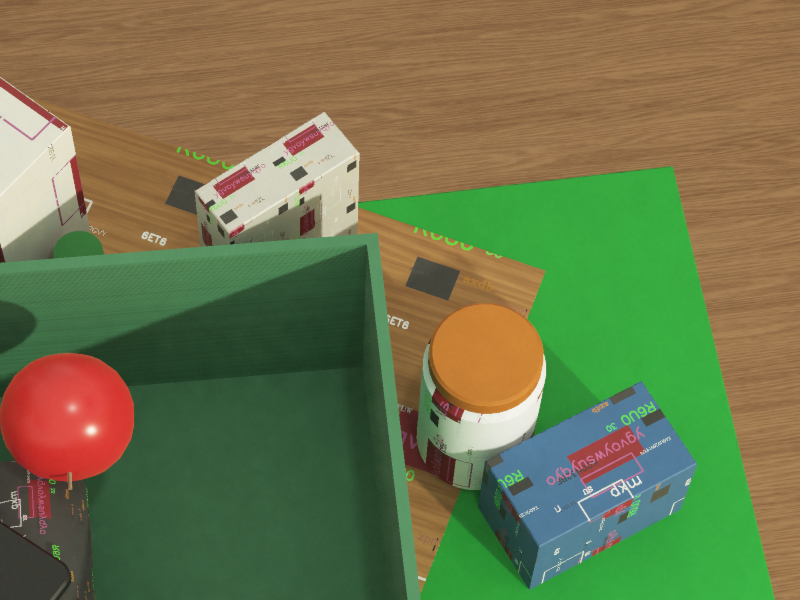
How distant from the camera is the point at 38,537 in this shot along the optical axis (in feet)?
4.290

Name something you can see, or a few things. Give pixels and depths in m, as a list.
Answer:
- jar [478,390]: 1.345 m

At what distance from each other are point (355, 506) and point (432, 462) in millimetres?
57

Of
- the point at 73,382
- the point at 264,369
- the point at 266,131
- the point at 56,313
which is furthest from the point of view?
the point at 266,131

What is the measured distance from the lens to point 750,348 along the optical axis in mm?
2549

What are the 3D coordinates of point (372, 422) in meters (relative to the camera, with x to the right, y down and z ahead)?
(-0.017, 0.077, 1.433)

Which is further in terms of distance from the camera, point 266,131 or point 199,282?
point 266,131

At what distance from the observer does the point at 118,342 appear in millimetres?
1421

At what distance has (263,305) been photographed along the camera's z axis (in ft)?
4.585

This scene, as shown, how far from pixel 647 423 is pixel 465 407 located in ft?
0.408

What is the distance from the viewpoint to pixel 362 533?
1.436 metres

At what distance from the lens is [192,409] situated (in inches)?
57.97

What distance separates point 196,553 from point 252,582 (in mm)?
40

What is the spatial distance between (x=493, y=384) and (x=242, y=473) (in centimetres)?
19.8

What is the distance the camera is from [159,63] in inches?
106.31

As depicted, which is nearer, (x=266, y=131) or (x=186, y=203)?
(x=186, y=203)

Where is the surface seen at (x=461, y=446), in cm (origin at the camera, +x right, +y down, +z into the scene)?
(3.8, 9.0, 139.2)

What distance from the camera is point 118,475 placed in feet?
4.756
